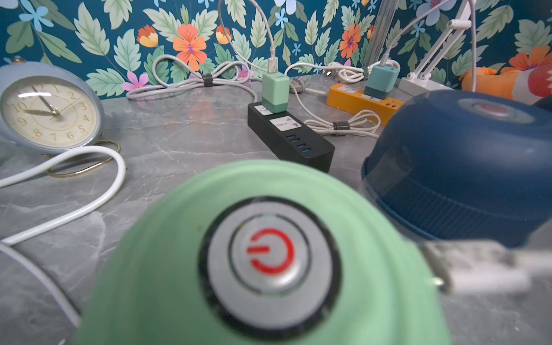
**Question:** For my lab report, what is the width of the teal charger block at pixel (274,80)? (Unit: mm)
**Answer:** 40

**Question:** How far is the teal charger block at pixel (274,80) from where the picture was taken? (Unit: mm)
**Answer:** 270

